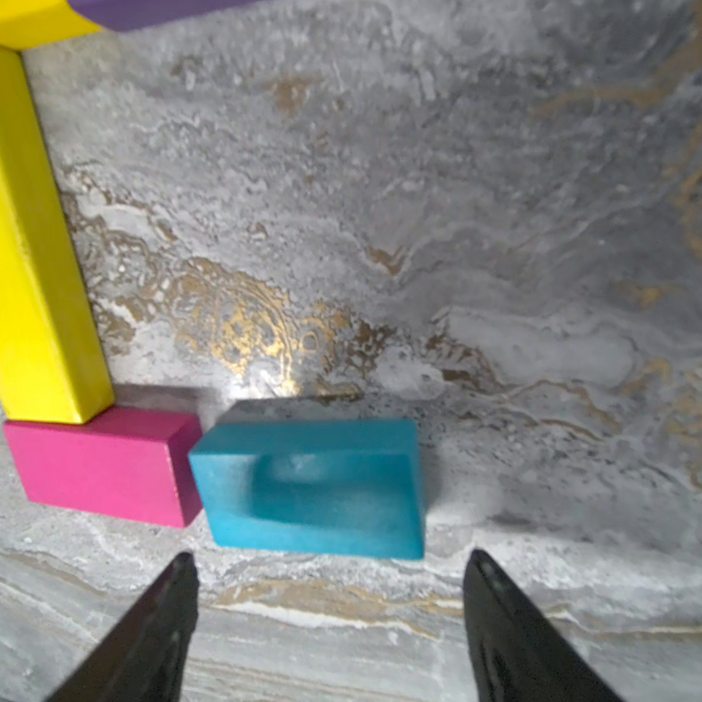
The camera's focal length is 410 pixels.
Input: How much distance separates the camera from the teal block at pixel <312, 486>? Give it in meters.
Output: 0.099 metres
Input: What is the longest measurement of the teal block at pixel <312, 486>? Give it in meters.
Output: 0.058 metres
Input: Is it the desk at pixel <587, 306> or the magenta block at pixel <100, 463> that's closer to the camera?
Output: the desk
